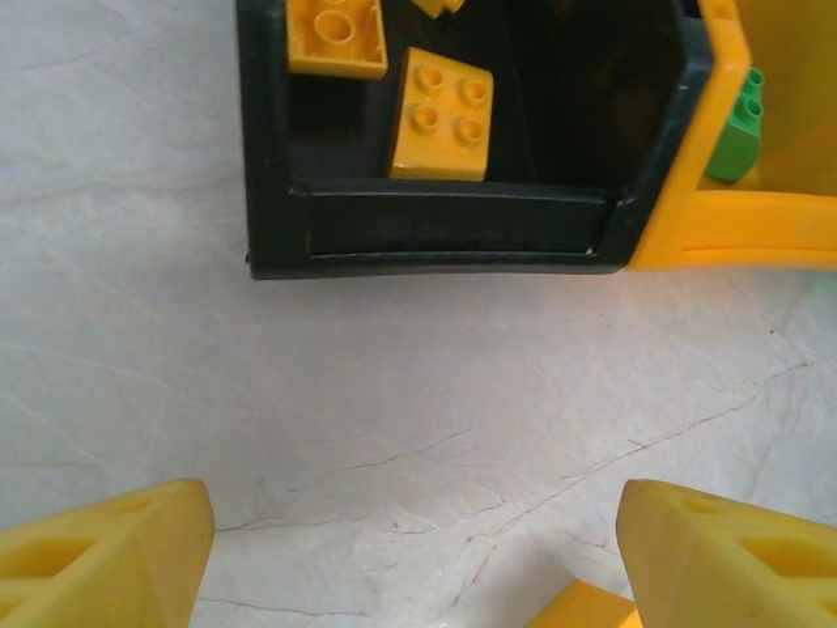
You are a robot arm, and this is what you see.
Suppose a robot drags the green brick @ [739, 124] a little to the left. Relative to the image, is that toward the centre or away from the centre?
=> toward the centre
Is the gripper's right side, from the camera's view, the side facing the green brick @ [739, 124]?
=> yes
